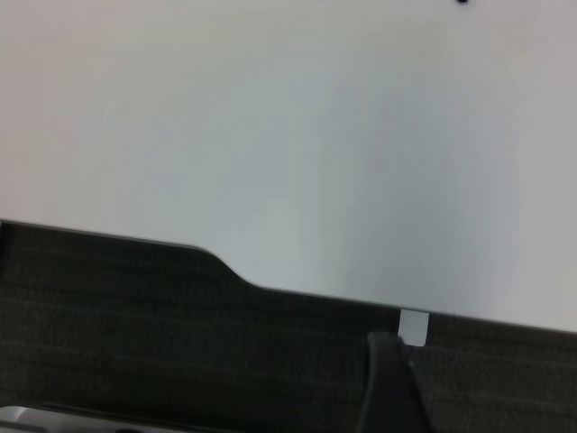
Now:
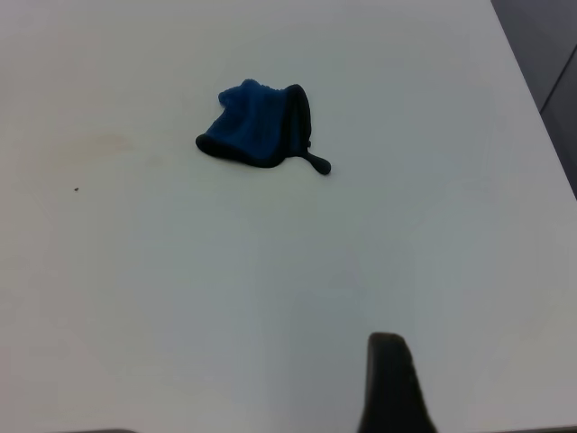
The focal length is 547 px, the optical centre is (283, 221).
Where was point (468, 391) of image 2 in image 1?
[563, 284]
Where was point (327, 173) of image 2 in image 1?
[466, 2]
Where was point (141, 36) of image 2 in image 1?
out of view
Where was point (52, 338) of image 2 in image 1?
[136, 144]
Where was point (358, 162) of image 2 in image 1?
out of view
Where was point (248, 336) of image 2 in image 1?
[336, 182]
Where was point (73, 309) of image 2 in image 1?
[158, 117]
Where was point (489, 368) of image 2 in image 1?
out of view
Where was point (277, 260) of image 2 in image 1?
[383, 102]
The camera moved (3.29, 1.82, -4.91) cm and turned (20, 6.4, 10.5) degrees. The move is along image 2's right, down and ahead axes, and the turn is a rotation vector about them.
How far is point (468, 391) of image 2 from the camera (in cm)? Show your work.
Match in image 1: (563, 284)
Lens distortion: small
Corrected for the turn = (563, 284) rotated by (-20, -6.4, -10.5) degrees = (535, 433)
Parallax in x = 535 − 468 = 67 px
Pixels from centre = 535 − 283 = 252 px
Depth = (focal length × move right − pixels from centre × move ahead) ÷ parallax = (547 × 3.29 − 252 × (-4.91)) ÷ 67 = (1799.63 − (-1237.32)) ÷ 67 = 3036.95 ÷ 67 = 45.3 cm
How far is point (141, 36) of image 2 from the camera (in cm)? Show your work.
Match in image 1: out of view, so can't triangulate
Depth ≈ 70.5 cm
